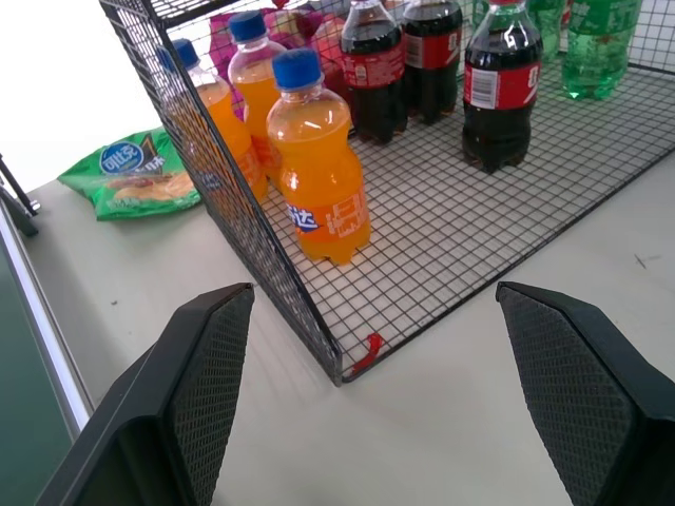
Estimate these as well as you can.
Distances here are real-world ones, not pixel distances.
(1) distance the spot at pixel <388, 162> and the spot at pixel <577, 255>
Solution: 20.0 centimeters
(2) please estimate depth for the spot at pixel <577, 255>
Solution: 29.7 centimeters
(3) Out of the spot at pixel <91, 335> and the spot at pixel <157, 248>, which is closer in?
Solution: the spot at pixel <91, 335>
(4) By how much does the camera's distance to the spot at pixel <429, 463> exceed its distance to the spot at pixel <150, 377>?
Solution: 15.2 centimeters
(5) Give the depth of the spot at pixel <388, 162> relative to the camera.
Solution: 42.4 centimeters
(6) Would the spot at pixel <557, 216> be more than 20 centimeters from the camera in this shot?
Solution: yes
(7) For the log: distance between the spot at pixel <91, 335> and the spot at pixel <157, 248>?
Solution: 10.3 centimeters
